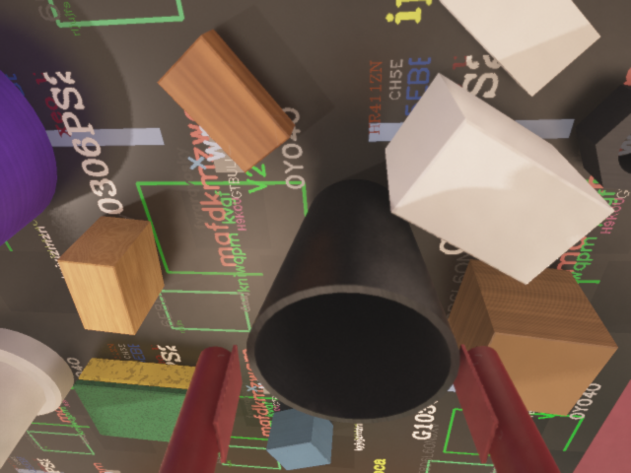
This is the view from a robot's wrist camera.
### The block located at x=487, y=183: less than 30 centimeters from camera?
yes

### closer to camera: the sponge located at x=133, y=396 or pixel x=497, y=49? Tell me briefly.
Looks like pixel x=497, y=49.

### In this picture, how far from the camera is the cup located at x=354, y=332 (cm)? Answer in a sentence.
I'd estimate 19.9 centimeters.

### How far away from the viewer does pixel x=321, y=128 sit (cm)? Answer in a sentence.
Pixel x=321, y=128 sits about 19.6 centimeters away.

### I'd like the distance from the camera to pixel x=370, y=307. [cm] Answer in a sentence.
Pixel x=370, y=307 sits about 20.8 centimeters away.

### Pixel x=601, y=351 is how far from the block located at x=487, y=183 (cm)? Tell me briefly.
About 11.1 centimeters.

